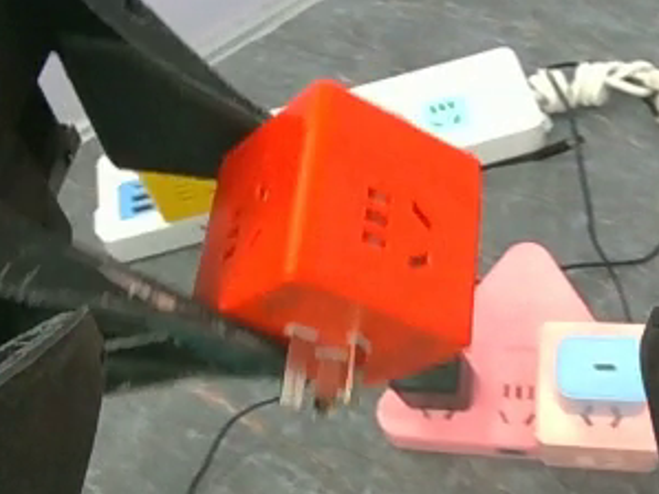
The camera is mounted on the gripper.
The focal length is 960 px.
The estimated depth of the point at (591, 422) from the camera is 43 centimeters.
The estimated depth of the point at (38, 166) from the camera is 28 centimeters.
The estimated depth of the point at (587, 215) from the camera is 60 centimeters.
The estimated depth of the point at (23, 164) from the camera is 27 centimeters.
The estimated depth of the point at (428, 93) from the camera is 64 centimeters.
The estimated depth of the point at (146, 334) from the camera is 25 centimeters.
